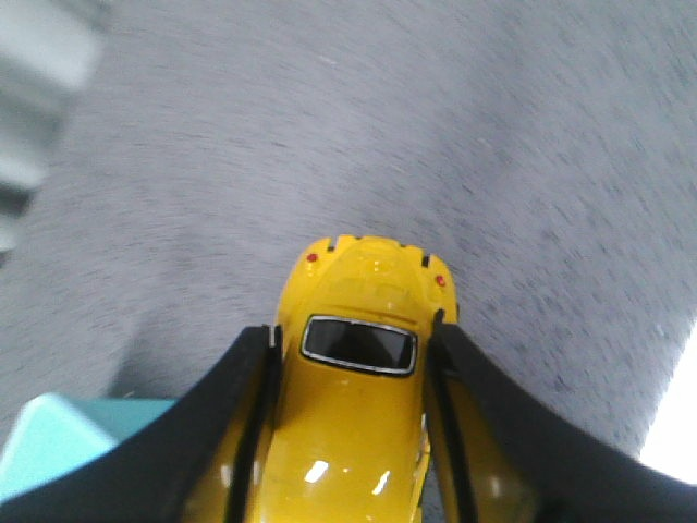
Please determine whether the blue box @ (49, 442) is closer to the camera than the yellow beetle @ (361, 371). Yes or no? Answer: no
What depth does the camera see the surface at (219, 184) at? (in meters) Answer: 0.367 m from the camera.
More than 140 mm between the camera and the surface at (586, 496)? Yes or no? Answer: no
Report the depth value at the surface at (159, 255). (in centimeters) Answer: That's 37.5 cm.
